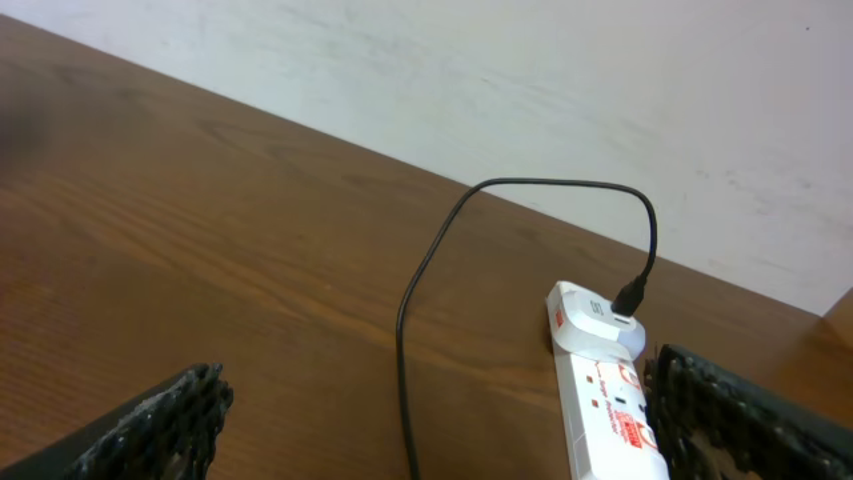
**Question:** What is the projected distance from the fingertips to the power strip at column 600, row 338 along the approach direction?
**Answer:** Something like 197 millimeters.

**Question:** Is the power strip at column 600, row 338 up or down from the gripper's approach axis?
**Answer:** Move down.

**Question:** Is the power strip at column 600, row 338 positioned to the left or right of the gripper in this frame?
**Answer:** Right for the power strip at column 600, row 338.

